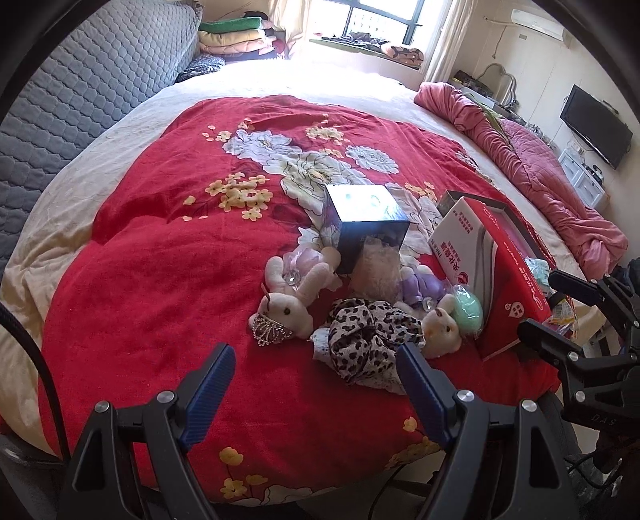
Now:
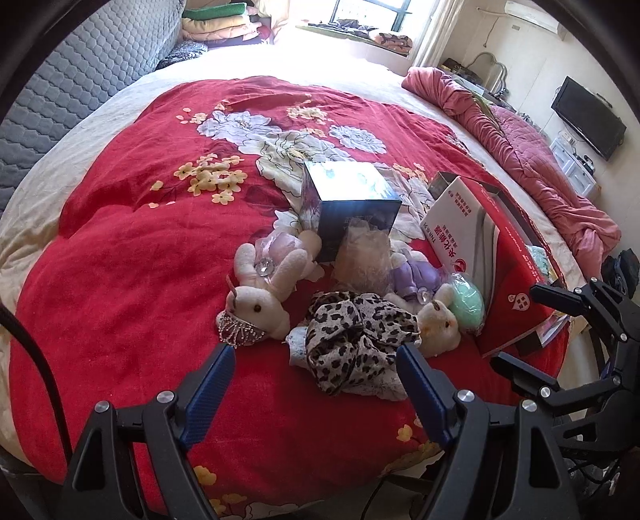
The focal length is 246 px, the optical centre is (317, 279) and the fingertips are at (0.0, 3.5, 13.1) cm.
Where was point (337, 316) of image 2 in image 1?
[354, 317]
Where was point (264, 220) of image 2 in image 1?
[289, 236]
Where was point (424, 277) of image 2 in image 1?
[429, 288]
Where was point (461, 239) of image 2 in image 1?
[463, 254]
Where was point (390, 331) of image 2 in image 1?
[398, 332]
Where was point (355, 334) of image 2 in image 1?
[368, 334]
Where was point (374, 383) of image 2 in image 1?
[384, 376]
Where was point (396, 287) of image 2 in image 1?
[404, 296]
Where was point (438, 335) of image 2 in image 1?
[440, 338]
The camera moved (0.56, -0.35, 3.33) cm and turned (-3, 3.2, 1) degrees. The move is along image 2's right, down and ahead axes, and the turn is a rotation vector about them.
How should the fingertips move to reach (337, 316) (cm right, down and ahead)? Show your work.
In image 1: (354, 317)
Lens distortion: too large to triangulate
Depth ≈ 14.1 cm
Right of the camera = (x − centre x) × depth / focal length = (337 − 317) × 14.1 / 246 = 1.1 cm
Down from the camera = (y − centre y) × depth / focal length = (316 − 279) × 14.1 / 246 = 2.1 cm
From the fingertips = (right, down, depth) − fingertips = (1.1, 2.1, 14.1) − (0.0, 3.5, 13.1) = (1.1, -1.4, 1.0) cm
Between the fingers? maybe
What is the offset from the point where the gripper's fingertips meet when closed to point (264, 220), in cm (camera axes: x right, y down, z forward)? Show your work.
In image 1: (289, 236)
Lens distortion: too large to triangulate
Depth ≈ 24.1 cm
Right of the camera ≈ -5.4 cm
Down from the camera ≈ -6.0 cm
From the fingertips = (right, down, depth) − fingertips = (-5.4, -6.0, 24.1) − (0.0, 3.5, 13.1) = (-5.4, -9.5, 11.0) cm
Between the fingers? no
